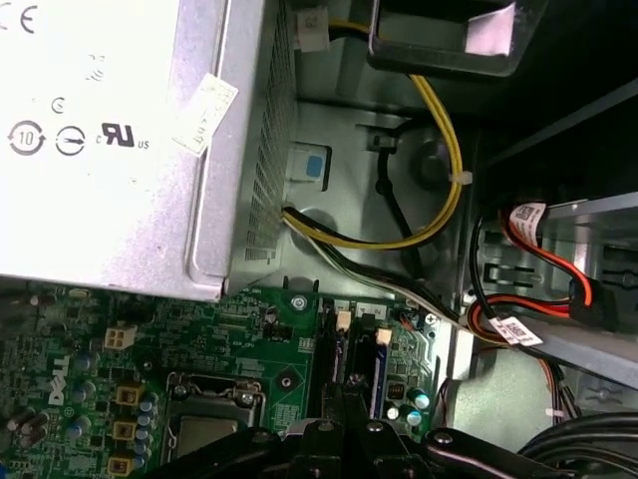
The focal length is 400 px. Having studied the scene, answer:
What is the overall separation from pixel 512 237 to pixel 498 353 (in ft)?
0.32

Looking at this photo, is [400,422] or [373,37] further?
[400,422]

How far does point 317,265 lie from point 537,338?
12.0 centimetres

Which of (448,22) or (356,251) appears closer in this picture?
(448,22)

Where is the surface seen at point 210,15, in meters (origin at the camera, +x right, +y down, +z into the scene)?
(-0.021, -0.044, 0.075)

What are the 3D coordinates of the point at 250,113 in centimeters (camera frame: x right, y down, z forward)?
(-1.3, -2.6, 7.6)

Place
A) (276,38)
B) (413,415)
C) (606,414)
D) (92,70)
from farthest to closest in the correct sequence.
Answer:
(413,415) > (606,414) > (276,38) > (92,70)

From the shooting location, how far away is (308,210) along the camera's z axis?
0.23 metres

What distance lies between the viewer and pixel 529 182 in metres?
0.17

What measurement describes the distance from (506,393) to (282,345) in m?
0.14

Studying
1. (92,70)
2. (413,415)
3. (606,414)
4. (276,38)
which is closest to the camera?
(92,70)

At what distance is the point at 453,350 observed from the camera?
22.4 centimetres

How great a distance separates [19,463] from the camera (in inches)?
8.19

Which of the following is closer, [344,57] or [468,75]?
[468,75]

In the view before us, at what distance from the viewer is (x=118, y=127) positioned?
7.4 centimetres

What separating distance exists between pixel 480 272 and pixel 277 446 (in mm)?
168

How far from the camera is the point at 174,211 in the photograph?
74mm

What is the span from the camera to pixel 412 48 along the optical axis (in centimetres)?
7.8

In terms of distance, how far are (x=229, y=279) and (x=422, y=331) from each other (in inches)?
6.45

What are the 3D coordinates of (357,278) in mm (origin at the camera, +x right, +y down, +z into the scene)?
(21, 18, 210)

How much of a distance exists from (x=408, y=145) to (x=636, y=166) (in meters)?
0.12

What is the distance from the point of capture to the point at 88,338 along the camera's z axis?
21.1cm

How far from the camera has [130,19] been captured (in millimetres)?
75
